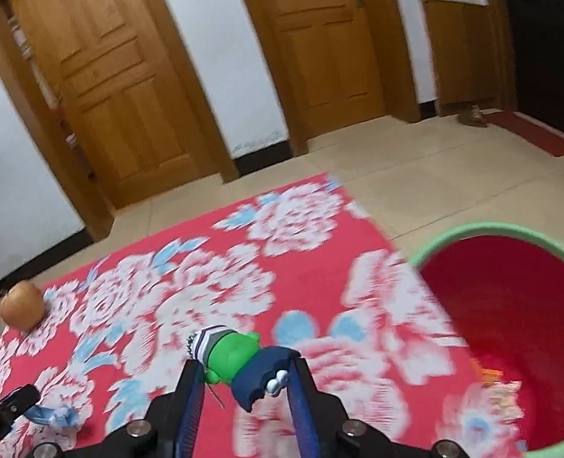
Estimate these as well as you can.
- The green keychain toy located at column 237, row 357 — depth? Give it in centimeters.
- 11.2 centimeters
- Tell me the distance from the viewpoint to the counter located at column 149, row 300. Give it in centimeters.
- 31.1 centimeters
- Check: the surface at column 95, row 315 nearer than 40 centimeters to camera? (yes/no)
- Yes
- What's the range from the camera to the surface at column 130, row 376? Give it in centimeters.
- 23.2 centimeters
